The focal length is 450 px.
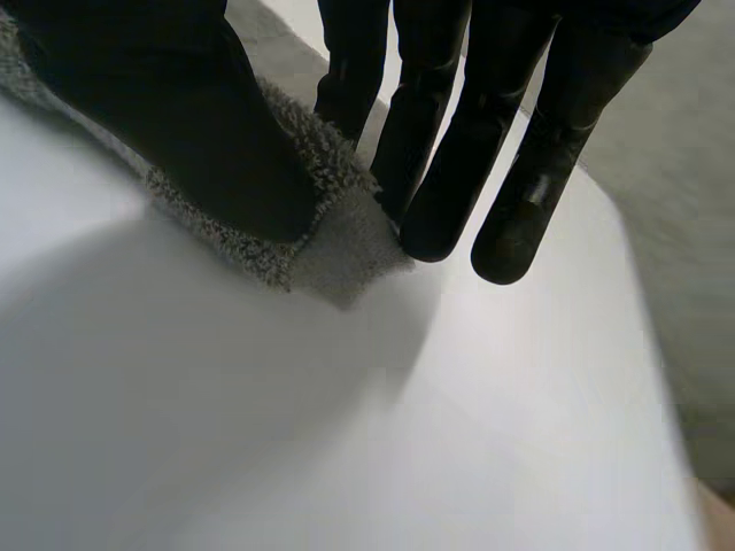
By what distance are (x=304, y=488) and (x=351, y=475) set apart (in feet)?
0.073

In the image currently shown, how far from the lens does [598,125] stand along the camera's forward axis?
1.918ft

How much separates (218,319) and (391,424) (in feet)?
0.297

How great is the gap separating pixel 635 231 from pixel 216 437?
25.77 inches

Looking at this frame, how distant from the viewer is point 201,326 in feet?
0.573

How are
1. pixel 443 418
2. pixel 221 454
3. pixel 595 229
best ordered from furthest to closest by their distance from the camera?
1. pixel 595 229
2. pixel 443 418
3. pixel 221 454

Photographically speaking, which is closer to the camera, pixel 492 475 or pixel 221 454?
pixel 221 454

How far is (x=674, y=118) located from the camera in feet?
1.809

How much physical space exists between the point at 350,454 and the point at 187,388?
0.237ft

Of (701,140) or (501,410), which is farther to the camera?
(701,140)

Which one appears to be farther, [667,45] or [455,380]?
[667,45]

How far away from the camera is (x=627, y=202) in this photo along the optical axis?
2.030 ft

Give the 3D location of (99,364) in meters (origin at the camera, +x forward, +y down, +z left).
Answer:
(0.148, 0.031, 0.087)

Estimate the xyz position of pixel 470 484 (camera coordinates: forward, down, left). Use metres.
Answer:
(0.221, 0.105, -0.052)

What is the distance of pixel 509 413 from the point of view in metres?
0.262

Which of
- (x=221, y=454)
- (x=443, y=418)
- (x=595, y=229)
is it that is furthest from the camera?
(x=595, y=229)

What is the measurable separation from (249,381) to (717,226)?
667mm

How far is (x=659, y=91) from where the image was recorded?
543mm

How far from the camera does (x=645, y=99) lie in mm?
552

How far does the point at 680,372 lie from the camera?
0.719m

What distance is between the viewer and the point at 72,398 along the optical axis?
5.51 inches

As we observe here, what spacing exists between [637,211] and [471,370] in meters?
0.500

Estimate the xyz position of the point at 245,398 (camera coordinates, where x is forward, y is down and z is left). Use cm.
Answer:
(17.1, 4.8, 4.5)
